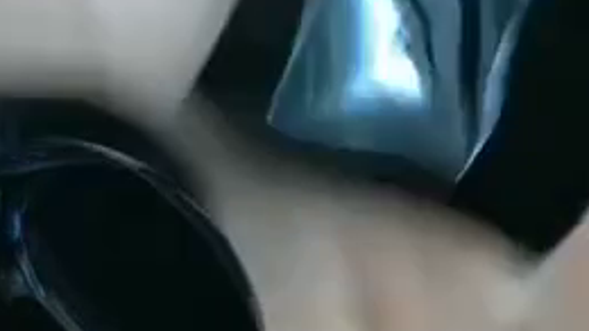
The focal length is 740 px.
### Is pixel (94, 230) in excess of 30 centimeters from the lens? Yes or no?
no

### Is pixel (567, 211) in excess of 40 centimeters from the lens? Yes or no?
no

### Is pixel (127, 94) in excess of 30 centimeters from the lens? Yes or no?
no

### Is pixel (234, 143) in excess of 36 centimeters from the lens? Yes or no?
no

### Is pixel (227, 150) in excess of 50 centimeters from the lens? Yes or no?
no

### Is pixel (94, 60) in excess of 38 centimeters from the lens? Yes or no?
no

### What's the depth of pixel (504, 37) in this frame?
approximately 19.4 centimeters

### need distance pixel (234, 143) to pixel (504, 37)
approximately 7.1 centimeters

